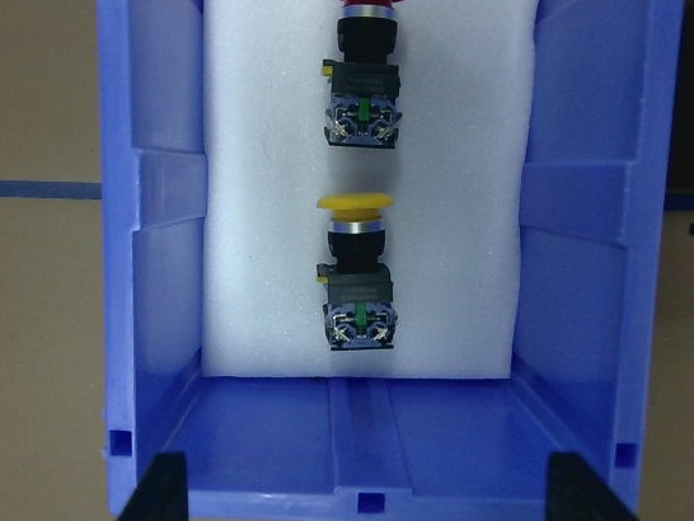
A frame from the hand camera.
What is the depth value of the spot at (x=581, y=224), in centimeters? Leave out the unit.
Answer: 25.3
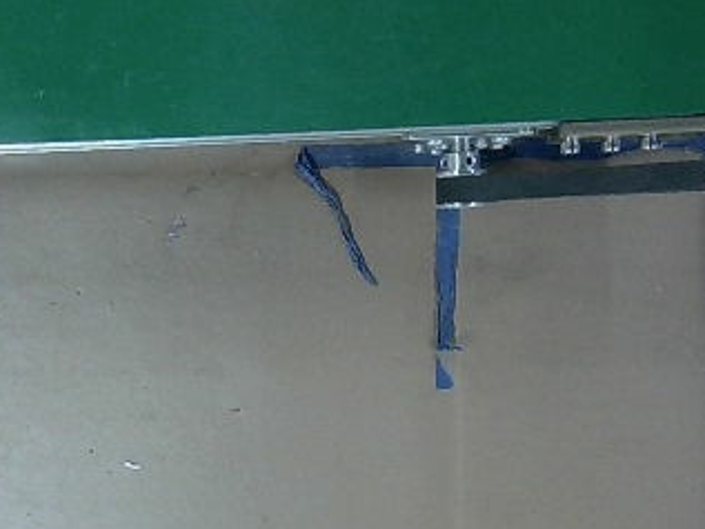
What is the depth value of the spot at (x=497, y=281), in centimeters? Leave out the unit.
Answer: 45.2
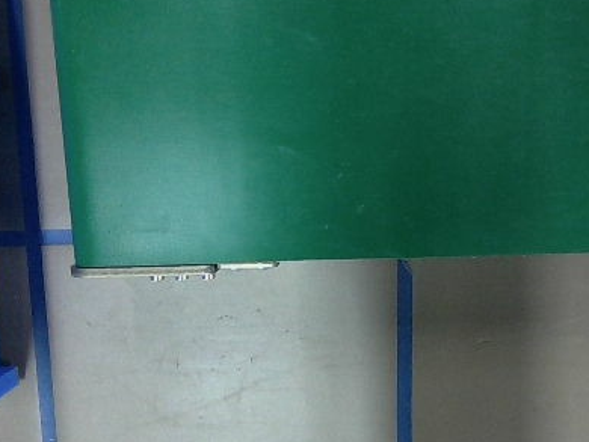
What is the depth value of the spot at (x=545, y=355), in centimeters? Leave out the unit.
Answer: 44.8
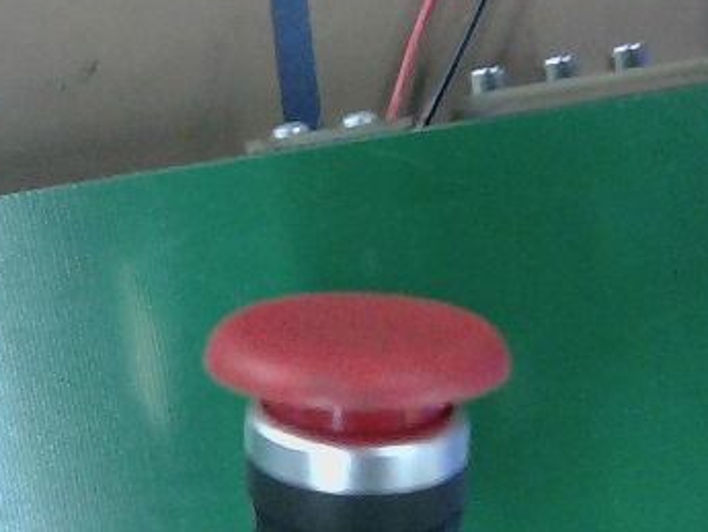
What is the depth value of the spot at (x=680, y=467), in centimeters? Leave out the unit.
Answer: 20.4
